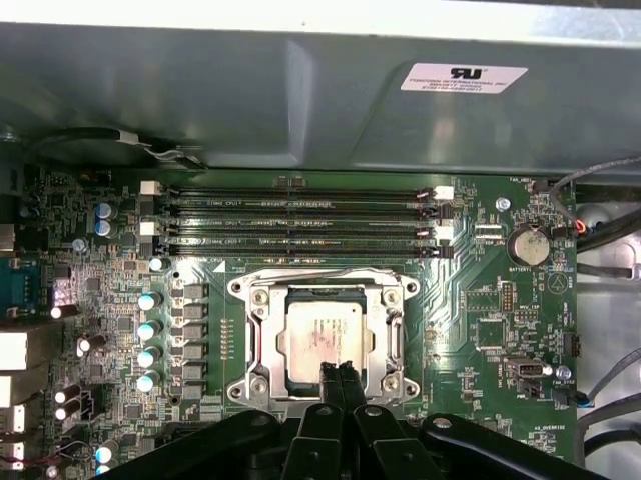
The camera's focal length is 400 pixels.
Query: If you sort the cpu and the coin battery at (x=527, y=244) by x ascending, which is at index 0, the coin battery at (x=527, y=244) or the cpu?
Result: The cpu
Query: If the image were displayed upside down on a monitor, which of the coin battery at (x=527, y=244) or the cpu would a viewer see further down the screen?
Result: The coin battery
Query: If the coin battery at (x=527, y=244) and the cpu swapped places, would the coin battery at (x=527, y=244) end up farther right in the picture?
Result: No
